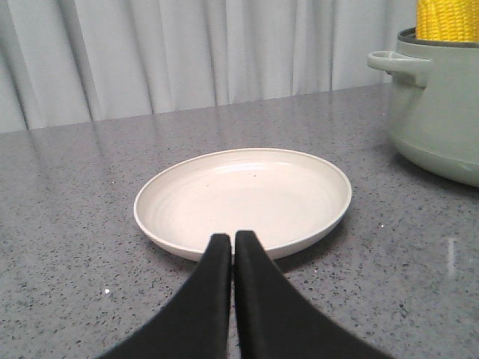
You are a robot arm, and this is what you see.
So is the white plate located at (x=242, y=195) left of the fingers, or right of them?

right

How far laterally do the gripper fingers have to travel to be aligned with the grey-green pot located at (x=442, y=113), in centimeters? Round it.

19 right

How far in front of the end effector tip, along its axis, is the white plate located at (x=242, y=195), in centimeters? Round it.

23

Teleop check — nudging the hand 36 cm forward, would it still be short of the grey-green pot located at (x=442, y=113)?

no

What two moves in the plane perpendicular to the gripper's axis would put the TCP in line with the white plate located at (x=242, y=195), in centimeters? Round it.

2 right and 9 down

